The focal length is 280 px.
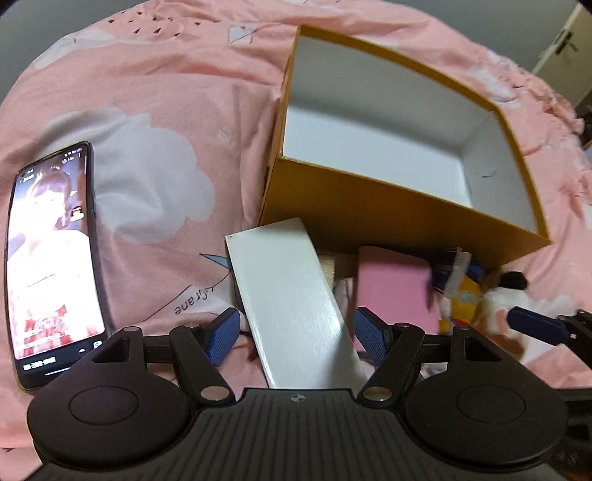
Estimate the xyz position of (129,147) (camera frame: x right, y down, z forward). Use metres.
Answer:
(-0.115, -0.069, 0.155)

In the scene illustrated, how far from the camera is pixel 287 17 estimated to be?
387 millimetres

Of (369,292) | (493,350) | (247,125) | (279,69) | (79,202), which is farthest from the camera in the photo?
(279,69)

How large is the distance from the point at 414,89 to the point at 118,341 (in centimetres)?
41.2

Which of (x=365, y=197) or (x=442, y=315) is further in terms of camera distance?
(x=442, y=315)

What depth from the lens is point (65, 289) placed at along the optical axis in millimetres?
104

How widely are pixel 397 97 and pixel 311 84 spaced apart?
0.405 ft

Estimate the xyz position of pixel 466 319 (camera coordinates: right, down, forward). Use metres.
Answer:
(0.157, 0.067, 0.218)

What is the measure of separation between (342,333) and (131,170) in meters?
0.173

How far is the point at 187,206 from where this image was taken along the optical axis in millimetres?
167

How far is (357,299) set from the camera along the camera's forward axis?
210 millimetres

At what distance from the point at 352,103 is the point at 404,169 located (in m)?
0.121

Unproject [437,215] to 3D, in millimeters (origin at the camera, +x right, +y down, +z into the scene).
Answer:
(107, -25, 193)

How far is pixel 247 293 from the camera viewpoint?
0.583ft

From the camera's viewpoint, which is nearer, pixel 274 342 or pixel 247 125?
pixel 274 342

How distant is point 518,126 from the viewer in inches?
19.01

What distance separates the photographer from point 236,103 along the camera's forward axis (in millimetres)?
250

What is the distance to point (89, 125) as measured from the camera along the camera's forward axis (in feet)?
0.487

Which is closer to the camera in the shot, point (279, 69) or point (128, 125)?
point (128, 125)

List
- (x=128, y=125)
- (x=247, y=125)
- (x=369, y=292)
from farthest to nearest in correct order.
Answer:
1. (x=247, y=125)
2. (x=369, y=292)
3. (x=128, y=125)

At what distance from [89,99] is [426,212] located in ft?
0.952

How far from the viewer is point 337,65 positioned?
296 millimetres

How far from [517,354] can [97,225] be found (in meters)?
0.322
